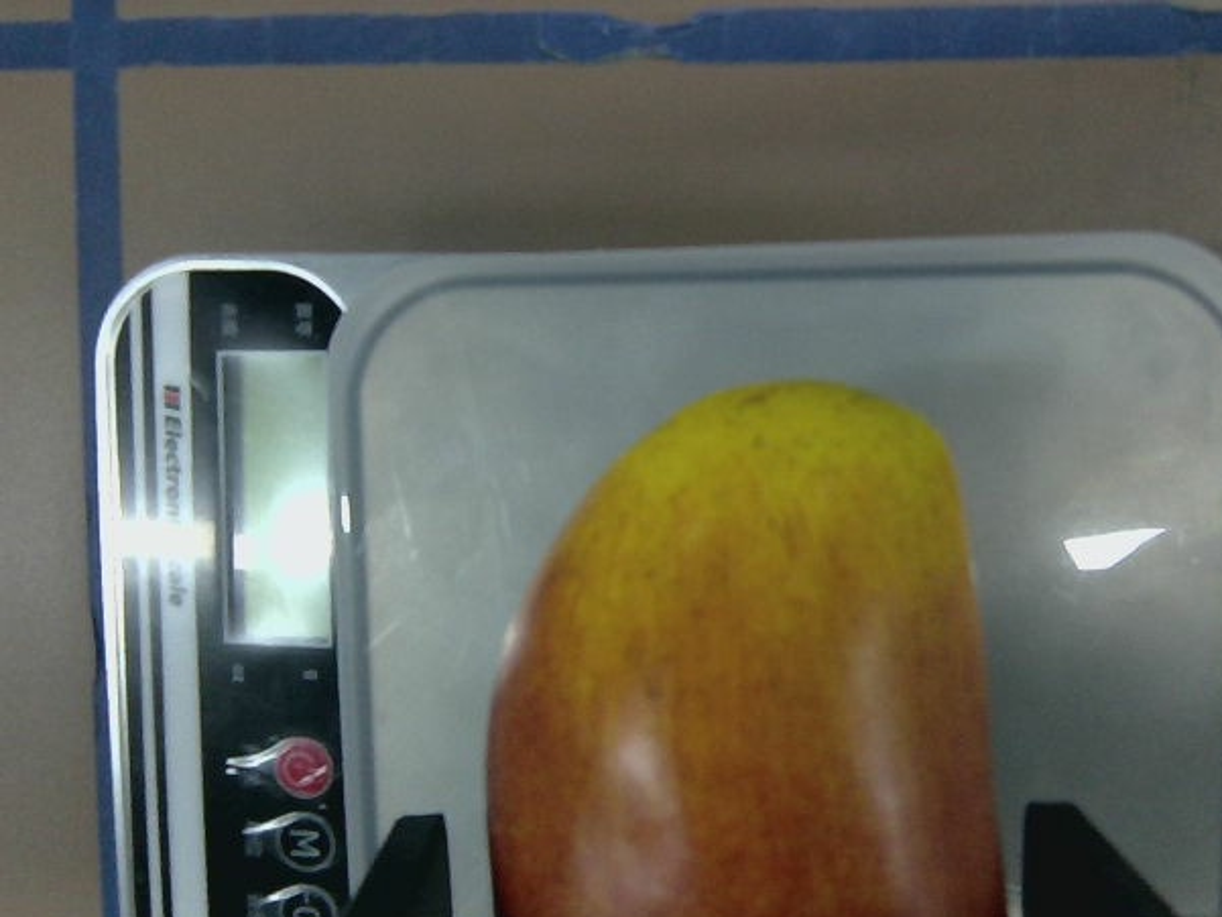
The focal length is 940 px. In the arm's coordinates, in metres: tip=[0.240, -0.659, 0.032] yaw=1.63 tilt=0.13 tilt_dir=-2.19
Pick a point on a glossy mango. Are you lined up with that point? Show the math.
Glossy mango: at (743, 783)
Spot straight below the gripper: (733, 770)
Gap right in the picture ≈ 0.004 m
Gap up in the picture ≈ 0.027 m
Picture right, in the arm's axes = (cos(yaw), sin(yaw)) = (cos(1.63), sin(1.63)) = (-0.059, 0.998)
Picture up, in the arm's axes = (-sin(yaw), cos(yaw)) = (-0.998, -0.059)
Move = gap right × picture right + gap up × picture up = 0.004 × (-0.059, 0.998) + 0.027 × (-0.998, -0.059) = (-0.027, 0.002) m
Target = tip + move = (0.240, -0.659) + (-0.027, 0.002) = (0.213, -0.657) m
Distance to move = √((-0.027)² + 0.002²) = 0.027 m
Lined up (within 0.02 m)? 0.027 ≥ 0.02, so no
